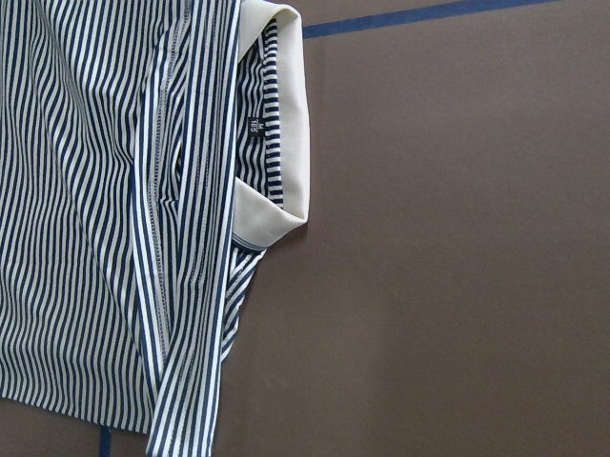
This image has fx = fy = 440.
pixel 514,187 distance from viewpoint:
27.8 centimeters
pixel 240,261 distance from viewpoint:
31.0 centimeters
pixel 391,186 distance from viewpoint:
29.8 centimeters
pixel 268,49 distance from viewpoint:
32.4 centimeters
pixel 339,59 distance from viewpoint:
31.8 centimeters
pixel 188,288 distance from viewpoint:
31.7 centimeters
